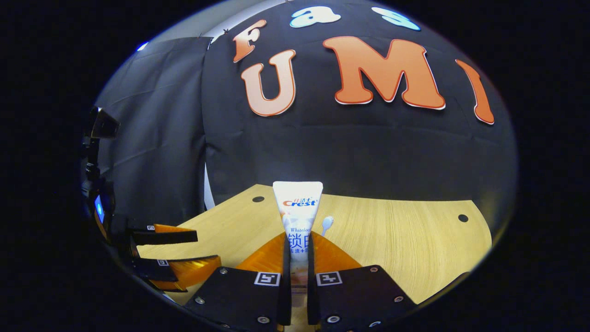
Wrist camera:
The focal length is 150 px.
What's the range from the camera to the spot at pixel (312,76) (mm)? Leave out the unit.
465

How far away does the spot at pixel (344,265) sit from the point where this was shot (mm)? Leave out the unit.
78

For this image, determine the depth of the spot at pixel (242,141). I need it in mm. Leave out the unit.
804

